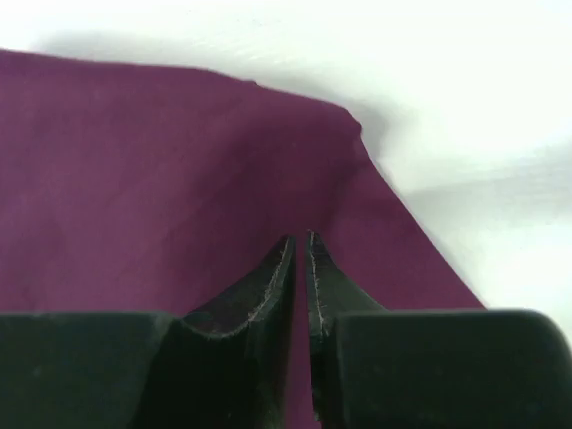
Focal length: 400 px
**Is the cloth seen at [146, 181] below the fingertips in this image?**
No

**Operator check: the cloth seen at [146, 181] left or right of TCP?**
left

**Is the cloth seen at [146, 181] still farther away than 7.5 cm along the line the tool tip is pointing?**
No

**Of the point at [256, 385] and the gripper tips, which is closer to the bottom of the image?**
The point at [256, 385]

